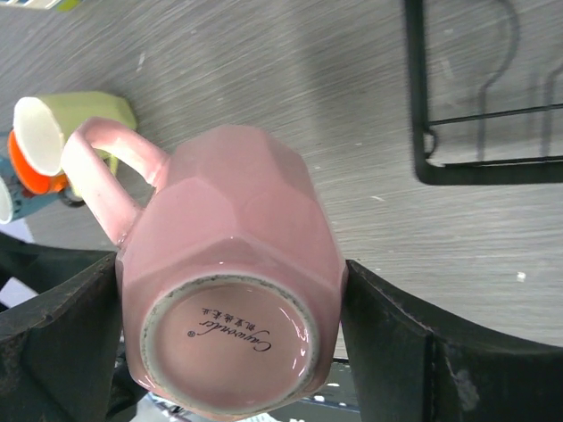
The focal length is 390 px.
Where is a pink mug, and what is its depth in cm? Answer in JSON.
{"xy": [231, 267], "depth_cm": 9.5}
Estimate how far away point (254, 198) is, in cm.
11.4
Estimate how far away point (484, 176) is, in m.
0.24
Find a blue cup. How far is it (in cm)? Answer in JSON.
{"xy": [11, 202], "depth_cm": 50.4}
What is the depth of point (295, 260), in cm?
10.3
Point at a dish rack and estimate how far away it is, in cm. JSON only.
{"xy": [523, 131], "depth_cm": 26.4}
